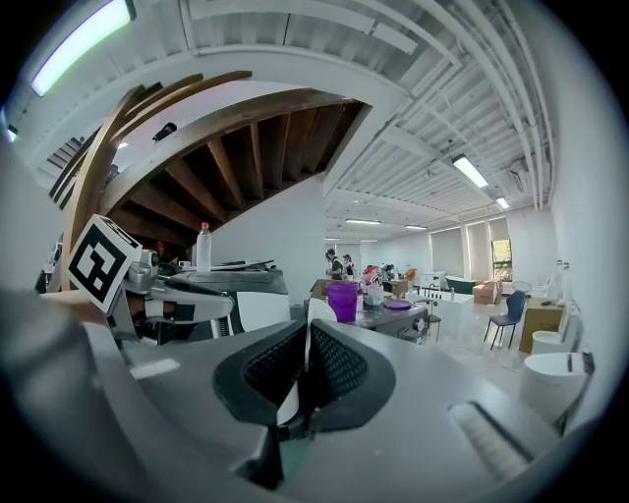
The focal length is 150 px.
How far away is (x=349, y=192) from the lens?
2936mm

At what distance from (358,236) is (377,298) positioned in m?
4.240

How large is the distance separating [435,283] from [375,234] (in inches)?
107.45

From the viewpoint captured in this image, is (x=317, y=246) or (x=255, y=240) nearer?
(x=255, y=240)

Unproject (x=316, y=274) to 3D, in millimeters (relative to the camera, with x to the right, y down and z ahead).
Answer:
(67, 387, 2013)

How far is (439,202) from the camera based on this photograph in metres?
3.078

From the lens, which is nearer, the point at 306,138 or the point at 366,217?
the point at 306,138

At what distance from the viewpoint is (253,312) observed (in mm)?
557

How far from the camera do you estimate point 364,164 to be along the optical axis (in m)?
2.057

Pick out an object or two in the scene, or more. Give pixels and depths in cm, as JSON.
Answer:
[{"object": "cup", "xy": [342, 301], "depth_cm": 66.4}]

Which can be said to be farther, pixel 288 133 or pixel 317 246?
pixel 317 246

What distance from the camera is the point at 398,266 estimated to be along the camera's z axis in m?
4.934

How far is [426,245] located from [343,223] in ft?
10.257

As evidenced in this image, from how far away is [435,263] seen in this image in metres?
4.348

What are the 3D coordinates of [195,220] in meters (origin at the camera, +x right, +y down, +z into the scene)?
(-1.223, -0.271, 1.308)

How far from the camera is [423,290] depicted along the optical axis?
287.5cm

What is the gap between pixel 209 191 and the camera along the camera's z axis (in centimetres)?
116.6

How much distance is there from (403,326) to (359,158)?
1763 millimetres
